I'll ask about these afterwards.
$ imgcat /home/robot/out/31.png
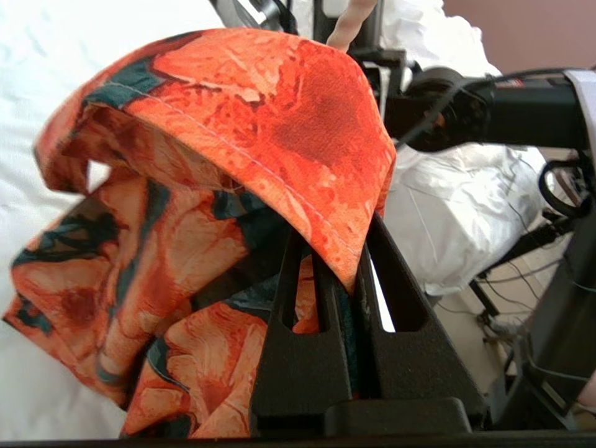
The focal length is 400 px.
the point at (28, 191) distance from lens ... 42.2 cm.
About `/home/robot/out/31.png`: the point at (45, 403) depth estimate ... 34.5 cm.
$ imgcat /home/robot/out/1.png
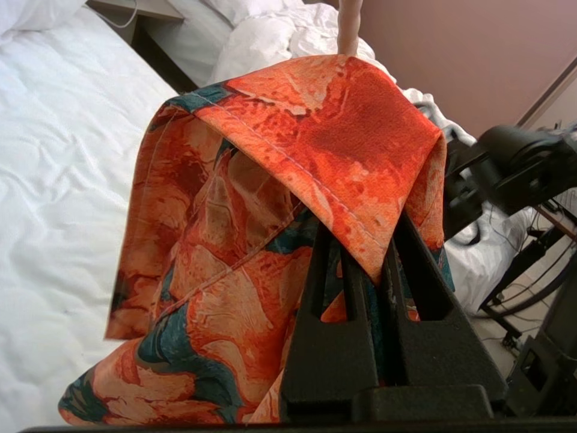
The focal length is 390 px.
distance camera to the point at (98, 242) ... 59.8 cm.
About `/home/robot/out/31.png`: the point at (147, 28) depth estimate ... 66.4 cm.
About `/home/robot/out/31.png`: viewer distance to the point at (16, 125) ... 45.5 cm.
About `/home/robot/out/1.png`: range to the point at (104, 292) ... 53.8 cm.
